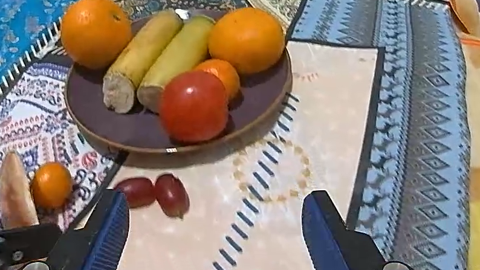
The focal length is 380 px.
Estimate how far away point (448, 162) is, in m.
0.235
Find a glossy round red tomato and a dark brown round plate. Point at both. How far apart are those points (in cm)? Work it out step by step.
Glossy round red tomato: pixel (194, 96), depth ~ 23.8 cm
Dark brown round plate: pixel (138, 131), depth ~ 27.6 cm
Gap in the image plane ~ 5.1 cm
Depth gap = 27.6 - 23.8 = 3.8 cm
Distance = sqrt(gap in the image plane**2 + depth gap**2) = sqrt(5.1**2 + 3.8**2) = 6.4 cm
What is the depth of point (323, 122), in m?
0.277
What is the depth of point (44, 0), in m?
0.451
